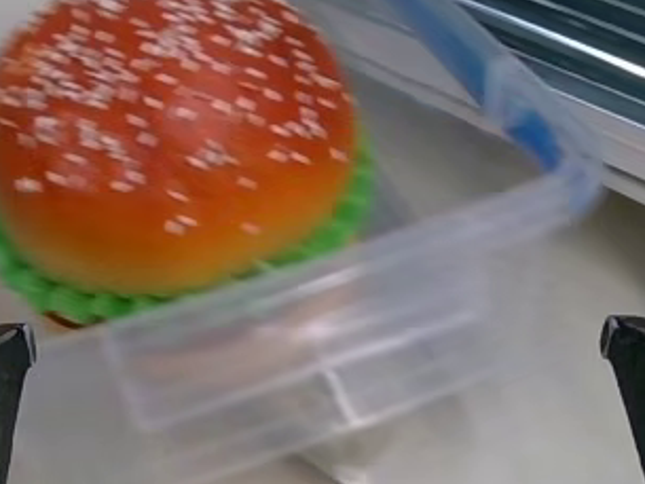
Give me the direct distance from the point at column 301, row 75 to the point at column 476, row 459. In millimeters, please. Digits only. 103
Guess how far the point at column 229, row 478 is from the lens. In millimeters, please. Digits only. 209
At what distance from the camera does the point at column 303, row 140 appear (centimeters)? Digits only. 18.6
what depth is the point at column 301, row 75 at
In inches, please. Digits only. 7.7
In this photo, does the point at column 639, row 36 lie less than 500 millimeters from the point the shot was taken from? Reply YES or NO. YES
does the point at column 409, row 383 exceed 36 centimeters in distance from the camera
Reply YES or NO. NO
